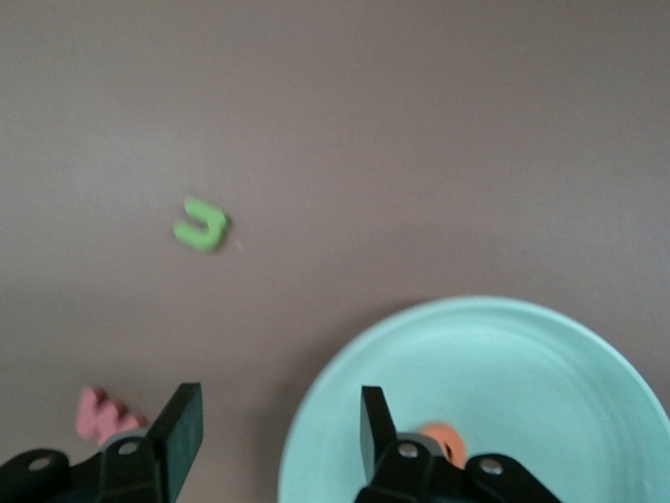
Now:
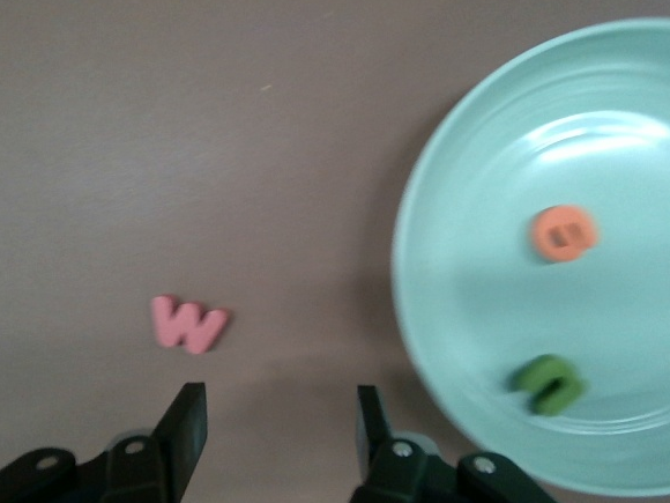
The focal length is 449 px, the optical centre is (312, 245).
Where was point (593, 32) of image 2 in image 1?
[501, 304]
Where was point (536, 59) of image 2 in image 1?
[453, 308]
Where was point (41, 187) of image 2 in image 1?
[22, 261]
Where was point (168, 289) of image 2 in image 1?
[100, 384]
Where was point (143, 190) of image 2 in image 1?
[108, 293]
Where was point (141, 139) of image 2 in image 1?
[121, 250]
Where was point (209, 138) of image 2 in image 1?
[178, 269]
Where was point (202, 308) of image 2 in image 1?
[124, 410]
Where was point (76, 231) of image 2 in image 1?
[39, 309]
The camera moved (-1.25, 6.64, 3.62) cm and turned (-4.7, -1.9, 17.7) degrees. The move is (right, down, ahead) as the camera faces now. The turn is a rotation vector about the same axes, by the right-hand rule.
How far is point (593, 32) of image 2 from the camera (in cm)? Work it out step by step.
Match in image 1: (501, 304)
Lens distortion: small
Without the rotation = (501, 304) rotated by (4.7, 1.9, -17.7) degrees = (522, 205)
Parallax in y = 205 - 32 = 173 px
Pixels from centre = 205 - 245 = -40 px
Depth = (focal length * move down - pixels from centre * move ahead) / parallax = (449 * 6.64 - (-40) * 3.62) / 173 = (2981.36 - (-144.8)) / 173 = 3126.16 / 173 = 18.1 cm
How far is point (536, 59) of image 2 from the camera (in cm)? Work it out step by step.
Match in image 1: (453, 308)
Lens distortion: small
Without the rotation = (453, 308) rotated by (4.7, 1.9, -17.7) degrees = (476, 224)
Parallax in y = 224 - 59 = 165 px
Pixels from centre = 224 - 245 = -21 px
Depth = (focal length * move down - pixels from centre * move ahead) / parallax = (449 * 6.64 - (-21) * 3.62) / 165 = (2981.36 - (-76.02)) / 165 = 3057.38 / 165 = 18.5 cm
